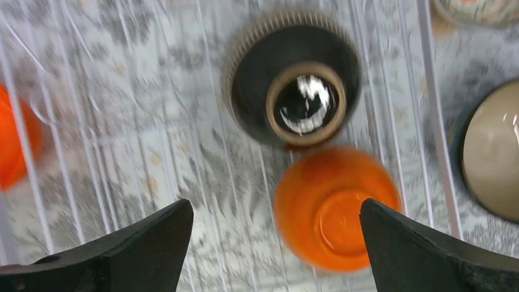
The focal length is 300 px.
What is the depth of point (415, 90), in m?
0.297
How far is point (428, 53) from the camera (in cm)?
29.4
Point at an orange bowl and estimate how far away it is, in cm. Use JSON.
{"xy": [338, 177], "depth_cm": 23.4}
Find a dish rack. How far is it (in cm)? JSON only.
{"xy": [110, 62], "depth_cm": 29.7}
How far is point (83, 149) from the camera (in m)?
0.306
